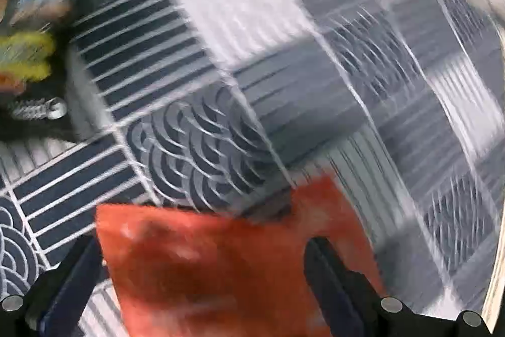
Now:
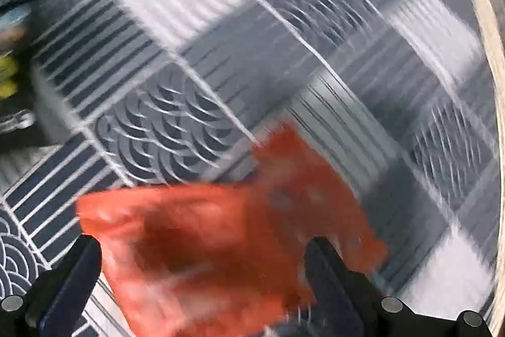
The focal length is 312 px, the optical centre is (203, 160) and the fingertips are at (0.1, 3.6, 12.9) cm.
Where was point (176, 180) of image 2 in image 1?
[206, 206]
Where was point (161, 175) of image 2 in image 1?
[190, 198]
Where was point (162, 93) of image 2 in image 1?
[206, 111]
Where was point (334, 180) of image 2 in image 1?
[356, 231]
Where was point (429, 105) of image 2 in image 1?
[449, 172]
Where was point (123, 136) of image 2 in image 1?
[157, 148]
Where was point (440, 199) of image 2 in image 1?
[441, 263]
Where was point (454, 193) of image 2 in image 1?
[455, 260]
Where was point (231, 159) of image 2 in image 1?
[264, 195]
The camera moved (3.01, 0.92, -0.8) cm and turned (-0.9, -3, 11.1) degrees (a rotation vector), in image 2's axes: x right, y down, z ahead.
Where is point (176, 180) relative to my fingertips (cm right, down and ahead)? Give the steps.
In image 1: (206, 206)
Lens distortion: small
Without the rotation = (206, 206) rotated by (0.9, 3, -11.1) degrees = (231, 198)
Parallax in x = 231 - 176 = 55 px
Pixels from centre = 231 - 203 = 28 px
Depth = (focal length · move right - pixels from centre · move ahead) / parallax = (312 · 3.01 - 28 · (-0.8)) / 55 = (939.12 - (-22.4)) / 55 = 961.52 / 55 = 17.5 cm
Right of the camera = (x - centre x) · depth / focal length = (176 - 203) · 17.5 / 312 = -1.5 cm
Down from the camera = (y - centre y) · depth / focal length = (180 - 160) · 17.5 / 312 = 1.1 cm
Offset = (right, down, depth) - fingertips = (-1.5, 1.1, 17.5) - (0.1, 3.6, 12.9) = (-1.6, -2.5, 4.6) cm
Between the fingers? no
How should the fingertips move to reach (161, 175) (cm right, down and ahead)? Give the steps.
In image 1: (190, 198)
Lens distortion: small
Without the rotation = (190, 198) rotated by (0.9, 3, -11.1) degrees = (213, 193)
Parallax in x = 213 - 161 = 52 px
Pixels from centre = 213 - 203 = 10 px
Depth = (focal length · move right - pixels from centre · move ahead) / parallax = (312 · 3.01 - 10 · (-0.8)) / 52 = (939.12 - (-8)) / 52 = 947.12 / 52 = 18.2 cm
Right of the camera = (x - centre x) · depth / focal length = (161 - 203) · 18.2 / 312 = -2.4 cm
Down from the camera = (y - centre y) · depth / focal length = (175 - 160) · 18.2 / 312 = 0.9 cm
Offset = (right, down, depth) - fingertips = (-2.4, 0.9, 18.2) - (0.1, 3.6, 12.9) = (-2.5, -2.7, 5.3) cm
Between the fingers? no
